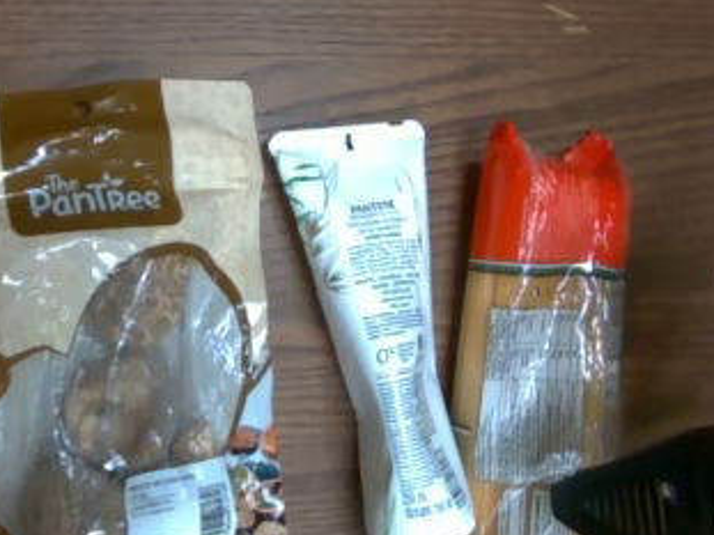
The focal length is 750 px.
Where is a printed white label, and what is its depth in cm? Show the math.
Pixel: (180, 499)
Opposite edges: (126, 520), (230, 498)
Size in pixels = sqrt((230 - 126)**2 + (520 - 498)**2) = 106 px
Actual size ~ 4.5 cm
Distance from the camera = focal length * actual size / size in pixels = 750 * 4.5 / 106 = 31.8 cm
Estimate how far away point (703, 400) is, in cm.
39.8
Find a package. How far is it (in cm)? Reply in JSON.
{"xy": [76, 191], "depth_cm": 30.0}
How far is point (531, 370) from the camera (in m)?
0.339
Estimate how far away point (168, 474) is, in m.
0.316
